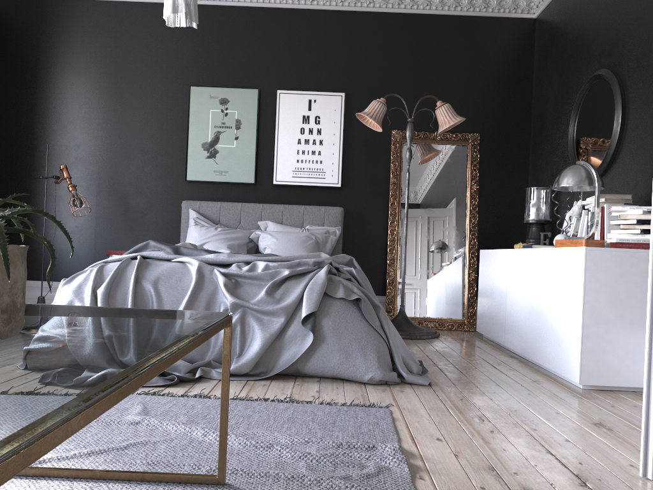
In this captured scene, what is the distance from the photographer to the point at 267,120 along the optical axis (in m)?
6.38

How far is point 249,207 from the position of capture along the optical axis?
6.22m

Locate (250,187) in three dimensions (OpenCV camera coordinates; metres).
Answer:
(-0.86, -0.77, 6.38)

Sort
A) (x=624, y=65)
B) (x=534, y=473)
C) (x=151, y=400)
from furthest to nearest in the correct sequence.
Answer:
1. (x=624, y=65)
2. (x=151, y=400)
3. (x=534, y=473)

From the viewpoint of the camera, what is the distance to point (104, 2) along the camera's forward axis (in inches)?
251

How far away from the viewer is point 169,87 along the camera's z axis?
6383mm

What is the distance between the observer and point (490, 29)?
20.9 feet

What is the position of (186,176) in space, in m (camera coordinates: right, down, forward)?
(-1.57, -0.89, 6.33)

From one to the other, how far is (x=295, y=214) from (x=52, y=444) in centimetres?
561

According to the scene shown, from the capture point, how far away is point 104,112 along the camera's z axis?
6386mm

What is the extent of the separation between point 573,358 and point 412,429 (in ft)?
5.03

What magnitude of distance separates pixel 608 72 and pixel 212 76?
159 inches

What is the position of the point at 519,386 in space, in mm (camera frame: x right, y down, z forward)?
(1195, 809, 3501)

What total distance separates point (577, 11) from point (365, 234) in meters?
3.00

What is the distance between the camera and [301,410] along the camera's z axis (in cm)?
274

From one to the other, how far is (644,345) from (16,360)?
3.51m

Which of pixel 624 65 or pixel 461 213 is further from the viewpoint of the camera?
pixel 461 213

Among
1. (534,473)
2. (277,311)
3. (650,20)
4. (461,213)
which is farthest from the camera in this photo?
(461,213)

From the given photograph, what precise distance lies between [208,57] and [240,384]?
440 cm

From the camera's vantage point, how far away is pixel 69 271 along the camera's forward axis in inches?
252

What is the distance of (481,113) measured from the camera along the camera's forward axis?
6.37m

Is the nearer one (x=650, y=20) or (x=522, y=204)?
(x=650, y=20)

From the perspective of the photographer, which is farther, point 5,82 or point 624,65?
point 5,82
